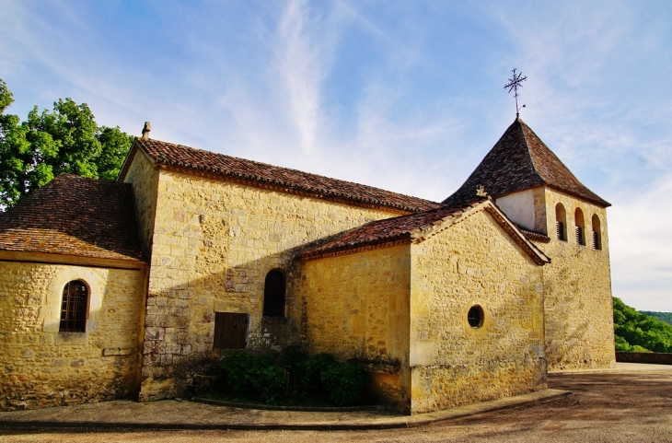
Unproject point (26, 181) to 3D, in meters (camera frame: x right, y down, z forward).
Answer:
(-12.07, -1.54, 17.97)

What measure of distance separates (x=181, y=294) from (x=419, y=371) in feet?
19.6

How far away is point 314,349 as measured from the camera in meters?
12.7

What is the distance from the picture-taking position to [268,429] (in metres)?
8.55

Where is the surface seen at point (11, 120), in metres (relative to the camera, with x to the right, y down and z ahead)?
(-12.17, -3.80, 17.30)

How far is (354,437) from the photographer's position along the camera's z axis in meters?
8.27

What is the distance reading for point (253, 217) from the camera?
12.9 meters

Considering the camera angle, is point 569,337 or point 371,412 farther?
point 569,337

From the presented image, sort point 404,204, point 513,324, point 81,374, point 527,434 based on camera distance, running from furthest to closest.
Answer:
point 404,204, point 513,324, point 81,374, point 527,434

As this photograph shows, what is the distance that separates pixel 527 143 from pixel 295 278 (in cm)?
1395

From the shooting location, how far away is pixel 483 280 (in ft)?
38.3

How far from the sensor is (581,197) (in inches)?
798

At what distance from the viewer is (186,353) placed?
1125cm

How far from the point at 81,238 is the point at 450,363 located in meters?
9.13

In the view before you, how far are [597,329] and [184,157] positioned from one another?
18122mm

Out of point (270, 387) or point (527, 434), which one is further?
point (270, 387)

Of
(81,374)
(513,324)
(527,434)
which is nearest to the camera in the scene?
(527,434)

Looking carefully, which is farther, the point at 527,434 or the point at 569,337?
the point at 569,337

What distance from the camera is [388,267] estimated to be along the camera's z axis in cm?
1075

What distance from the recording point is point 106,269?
10.9 meters

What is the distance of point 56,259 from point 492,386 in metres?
10.7

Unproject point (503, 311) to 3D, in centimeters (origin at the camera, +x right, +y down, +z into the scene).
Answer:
(435, 235, 1200)

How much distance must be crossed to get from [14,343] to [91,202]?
410cm
